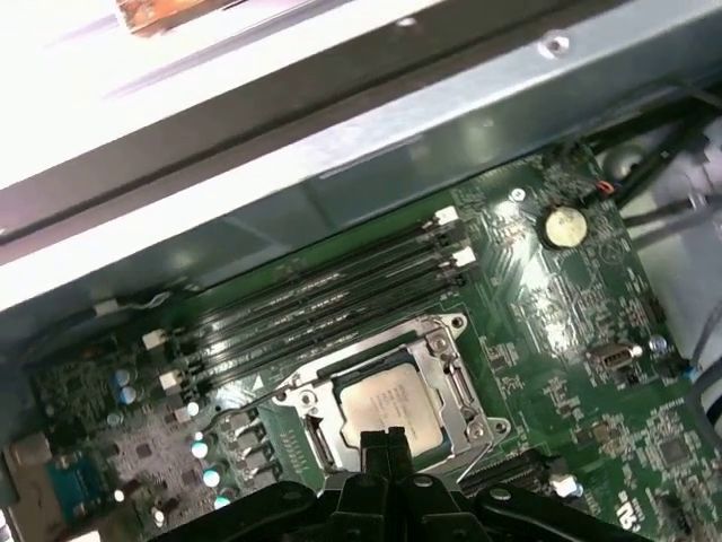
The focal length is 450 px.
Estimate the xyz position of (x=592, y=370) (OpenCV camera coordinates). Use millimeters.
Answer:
(116, 47, 220)

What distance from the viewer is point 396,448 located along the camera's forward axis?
13.9 centimetres

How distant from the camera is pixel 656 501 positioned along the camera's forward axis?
0.22 meters

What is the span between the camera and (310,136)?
73 mm

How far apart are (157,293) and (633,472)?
24.3 cm

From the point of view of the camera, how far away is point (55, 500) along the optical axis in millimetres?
208

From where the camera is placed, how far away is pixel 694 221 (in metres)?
0.23

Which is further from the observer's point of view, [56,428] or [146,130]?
[56,428]

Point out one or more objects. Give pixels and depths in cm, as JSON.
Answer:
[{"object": "round silver coin battery", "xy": [561, 226], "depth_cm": 21.6}]

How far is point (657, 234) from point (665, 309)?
40mm

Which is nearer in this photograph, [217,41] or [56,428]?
[56,428]

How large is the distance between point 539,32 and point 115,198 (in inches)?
2.95

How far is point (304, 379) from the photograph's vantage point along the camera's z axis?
0.721 ft

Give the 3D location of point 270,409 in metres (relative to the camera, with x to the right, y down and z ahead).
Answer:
(-0.044, 0.066, 0.221)

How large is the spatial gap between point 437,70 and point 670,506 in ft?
0.82

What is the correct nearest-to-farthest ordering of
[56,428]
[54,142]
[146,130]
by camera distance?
[146,130] → [56,428] → [54,142]

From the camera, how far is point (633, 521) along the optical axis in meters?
0.22

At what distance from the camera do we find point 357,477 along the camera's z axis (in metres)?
0.11
